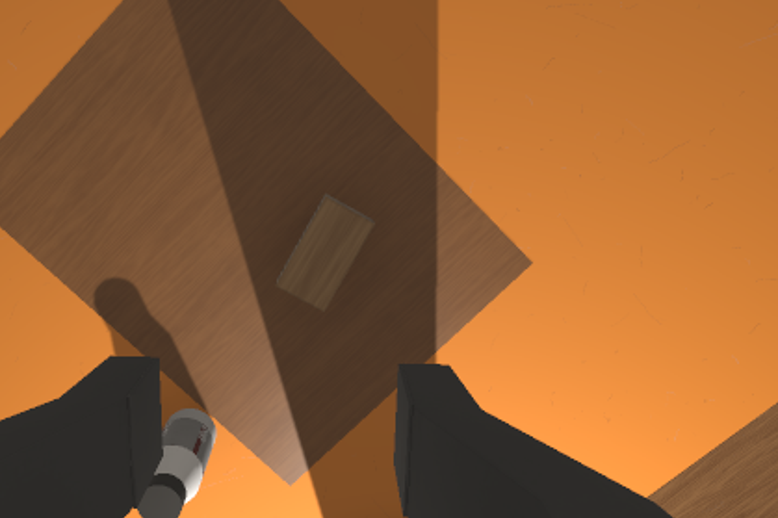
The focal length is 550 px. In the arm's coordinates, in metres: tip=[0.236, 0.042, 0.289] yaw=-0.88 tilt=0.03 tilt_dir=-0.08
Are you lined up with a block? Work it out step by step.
Block: pixel (325, 253)
Going straight down, the gripper lands at: (308, 206)
Error right in the picture ~ 0.014 m
Error up in the picture ~ -0.032 m
Picture right, in the arm's axes = (cos(yaw), sin(yaw)) = (cos(-0.88), sin(-0.88)) = (0.637, -0.771)
Picture up, in the arm's axes = (-sin(yaw), cos(yaw)) = (0.771, 0.637)
Move = error right * picture right + error up * picture up = 0.014 * (0.637, -0.771) + (-0.032) * (0.771, 0.637) = (-0.016, -0.031) m
New position = tip + move = (0.236, 0.042) + (-0.016, -0.031) = (0.220, 0.011) m
Length of the move = sqrt((-0.016)**2 + (-0.031)**2) = 0.035 m
Lined up (within 0.02 m)? 0.035 >= 0.02, so no
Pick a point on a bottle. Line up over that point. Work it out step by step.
Bottle: pixel (179, 466)
Going straight down, the gripper lands at: (308, 206)
Error right in the picture ~ -0.086 m
Error up in the picture ~ -0.176 m
Picture right, in the arm's axes = (cos(yaw), sin(yaw)) = (cos(-0.88), sin(-0.88)) = (0.637, -0.771)
Picture up, in the arm's axes = (-sin(yaw), cos(yaw)) = (0.771, 0.637)
Move = error right * picture right + error up * picture up = -0.086 * (0.637, -0.771) + (-0.176) * (0.771, 0.637) = (-0.190, -0.046) m
New position = tip + move = (0.236, 0.042) + (-0.190, -0.046) = (0.046, -0.004) m
Length of the move = sqrt((-0.190)**2 + (-0.046)**2) = 0.195 m
Lined up before the move (within 0.02 m)? 0.195 >= 0.02, so no
